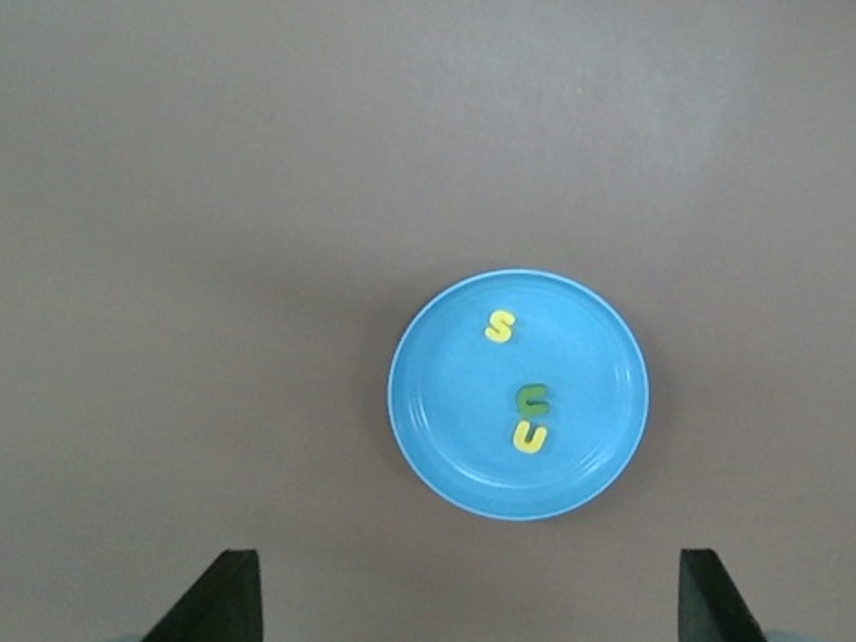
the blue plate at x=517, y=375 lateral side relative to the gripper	Right.
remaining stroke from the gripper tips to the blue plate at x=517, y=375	38.9 centimeters.
